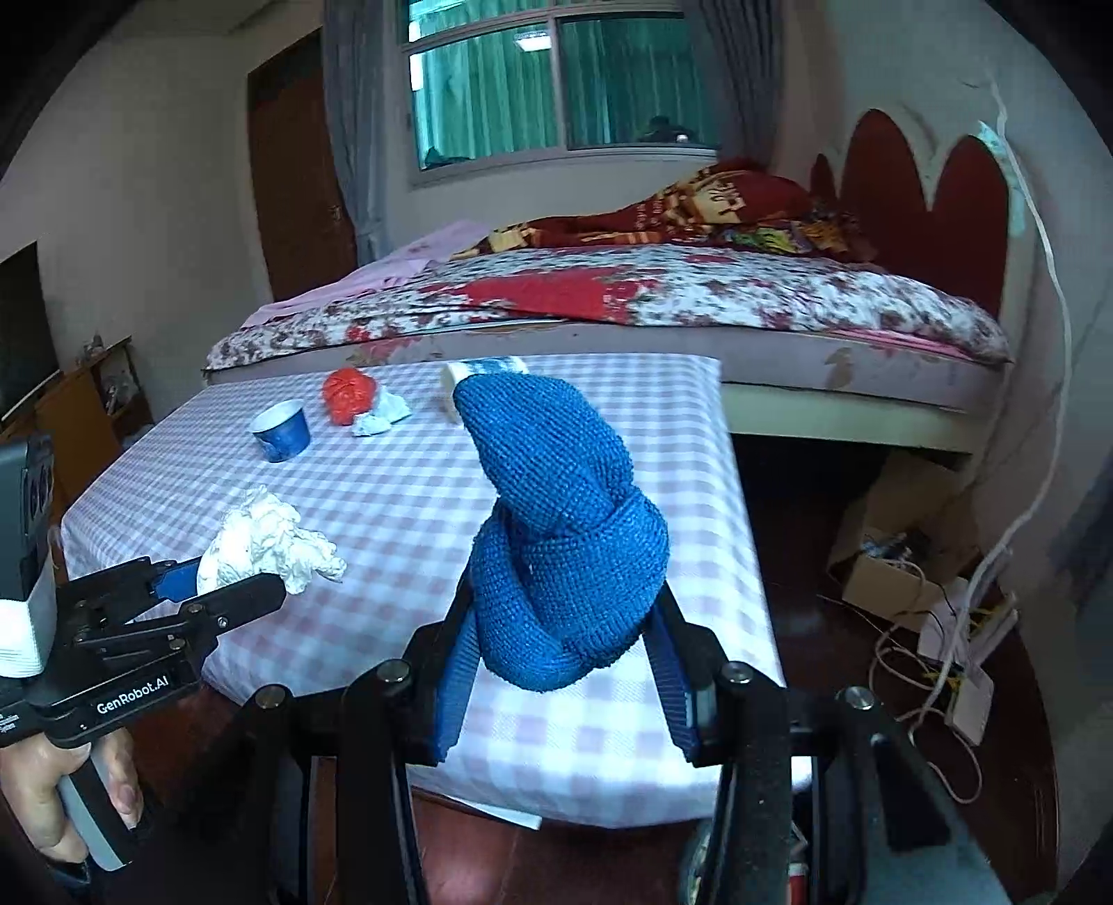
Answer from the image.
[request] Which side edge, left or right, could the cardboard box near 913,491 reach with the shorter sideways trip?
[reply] Right.
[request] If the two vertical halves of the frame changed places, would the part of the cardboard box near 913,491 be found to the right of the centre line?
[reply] No.
